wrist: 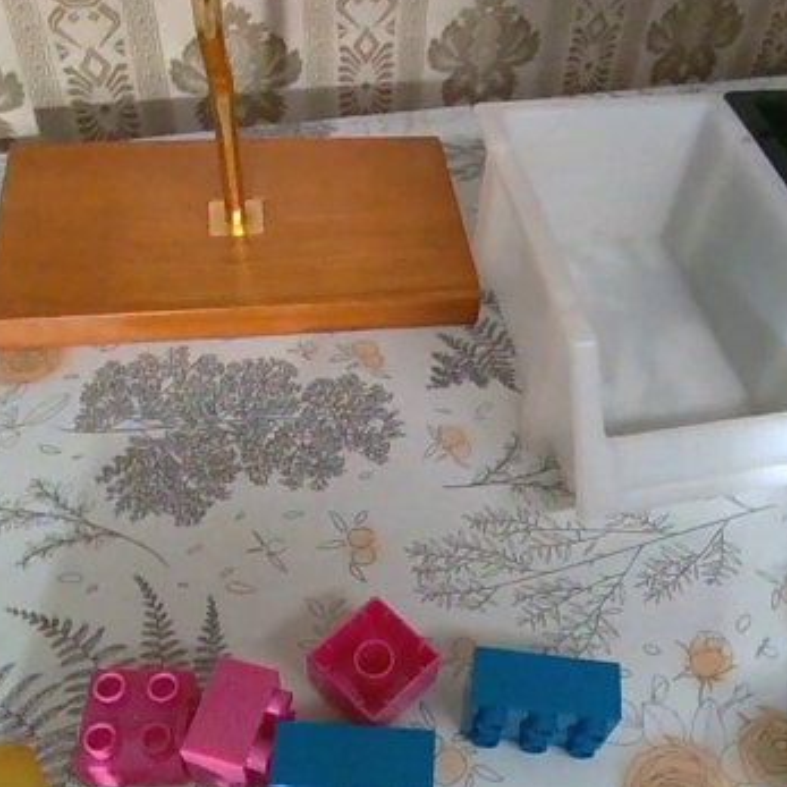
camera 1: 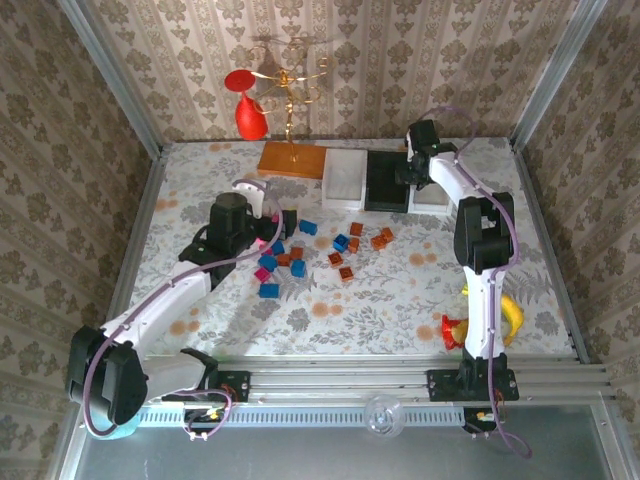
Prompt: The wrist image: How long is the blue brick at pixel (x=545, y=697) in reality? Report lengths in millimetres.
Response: 49

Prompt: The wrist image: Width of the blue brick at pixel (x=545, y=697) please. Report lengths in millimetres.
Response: 33

